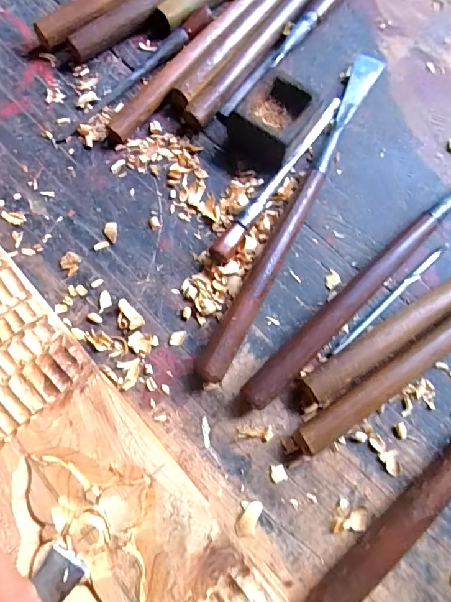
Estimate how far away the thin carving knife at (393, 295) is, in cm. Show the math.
Edges: (329, 357), (445, 246)
Actual size parallel to the image plane ≈ 10.1 cm
Size in the image = sqrt((445 - 329)^2 + (357 - 246)^2) = 161 px
Focal length ≈ 430 px
Distance from the camera = focal length * actual size / size in the image = 430 * 10.1 / 161 = 27.0 cm
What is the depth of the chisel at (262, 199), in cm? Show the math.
Edges: (339, 104), (212, 257)
Actual size parallel to the image plane ≈ 13.1 cm
Size in the image = sqrt((339 - 212)^2 + (257 - 104)^2) = 199 px
Distance from the camera = focal length * actual size / size in the image = 430 * 13.1 / 199 = 28.3 cm
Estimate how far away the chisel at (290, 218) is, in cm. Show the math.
Edges: (374, 56), (204, 382)
Actual size parallel to the image plane ≈ 23.8 cm
Size in the image = sqrt((374 - 204)^2 + (382 - 56)^2) = 368 px
Distance from the camera = focal length * actual size / size in the image = 430 * 23.8 / 368 = 27.8 cm
